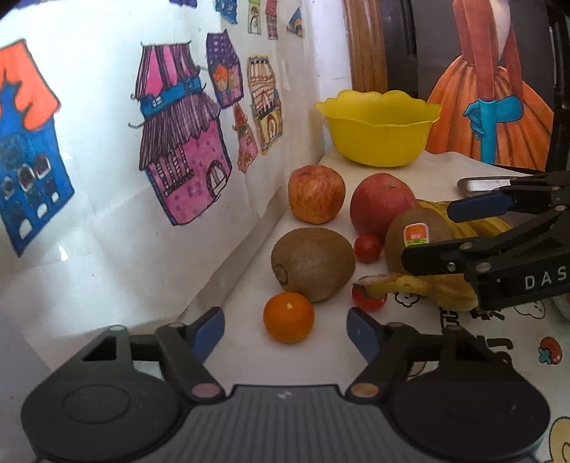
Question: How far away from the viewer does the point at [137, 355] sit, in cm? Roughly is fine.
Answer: 8

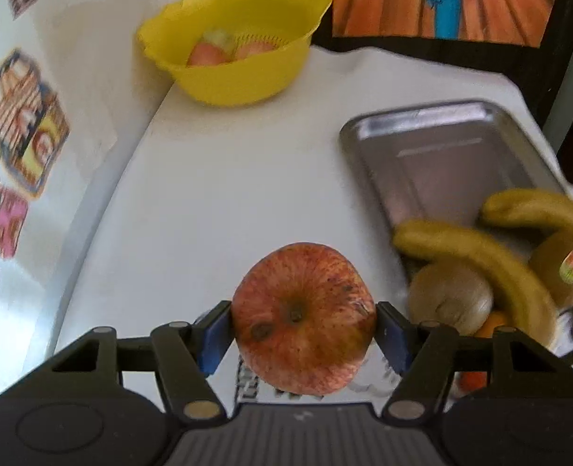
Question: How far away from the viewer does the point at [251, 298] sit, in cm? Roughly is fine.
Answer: 13

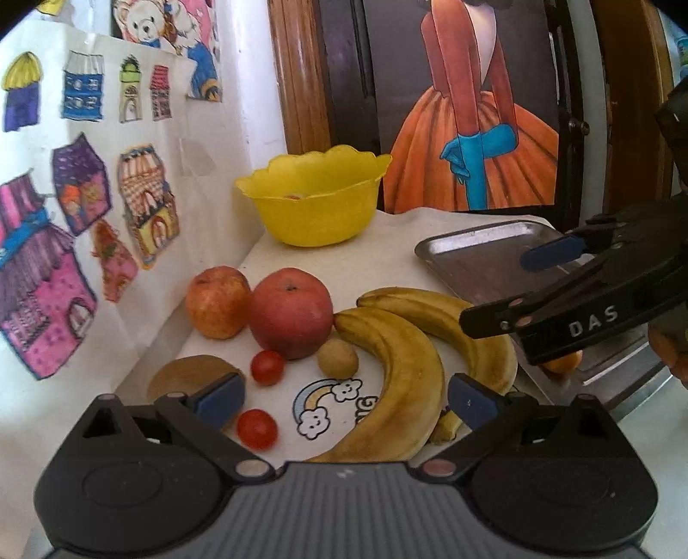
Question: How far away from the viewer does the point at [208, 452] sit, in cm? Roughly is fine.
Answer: 6

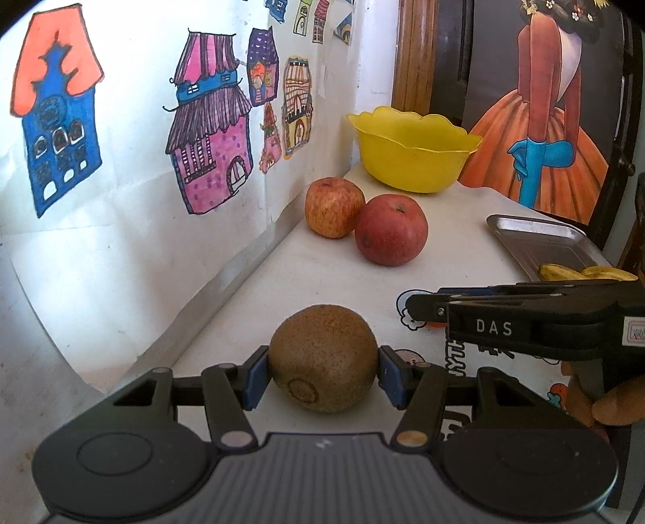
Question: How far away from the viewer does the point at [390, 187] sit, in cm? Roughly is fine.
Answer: 46

